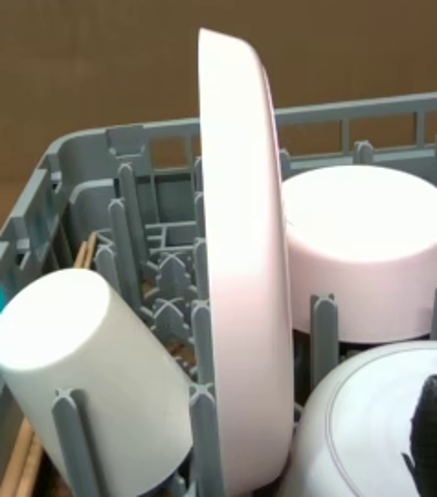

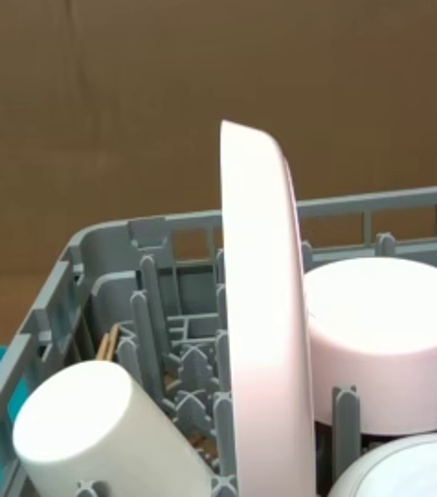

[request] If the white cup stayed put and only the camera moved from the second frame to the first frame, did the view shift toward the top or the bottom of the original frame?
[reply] the bottom
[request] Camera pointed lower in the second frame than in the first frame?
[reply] no
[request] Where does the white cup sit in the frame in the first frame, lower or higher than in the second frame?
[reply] higher
